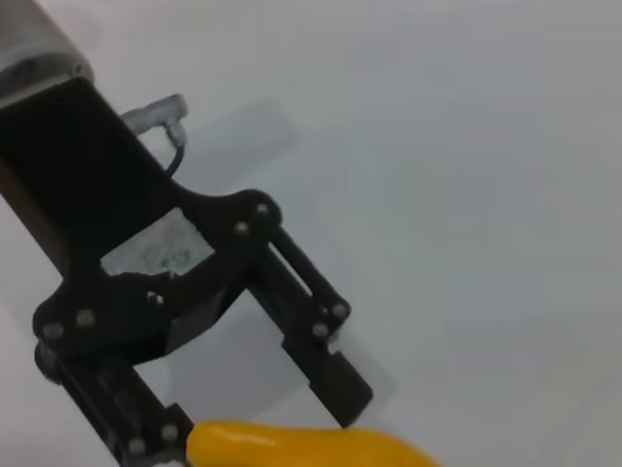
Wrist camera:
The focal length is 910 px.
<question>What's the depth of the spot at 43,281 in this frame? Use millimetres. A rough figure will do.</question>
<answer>About 417 mm.</answer>
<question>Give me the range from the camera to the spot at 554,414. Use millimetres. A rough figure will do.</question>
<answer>The camera is 354 mm from the spot at 554,414.</answer>
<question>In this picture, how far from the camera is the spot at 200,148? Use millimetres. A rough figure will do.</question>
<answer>Somewhere near 475 mm.</answer>
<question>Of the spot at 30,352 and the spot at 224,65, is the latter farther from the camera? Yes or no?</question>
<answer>Yes</answer>
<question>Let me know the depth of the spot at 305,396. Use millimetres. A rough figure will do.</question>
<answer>Close to 365 mm.</answer>
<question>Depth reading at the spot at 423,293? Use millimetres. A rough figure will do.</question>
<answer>Roughly 399 mm.</answer>
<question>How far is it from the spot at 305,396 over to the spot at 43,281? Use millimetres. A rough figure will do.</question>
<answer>About 139 mm.</answer>
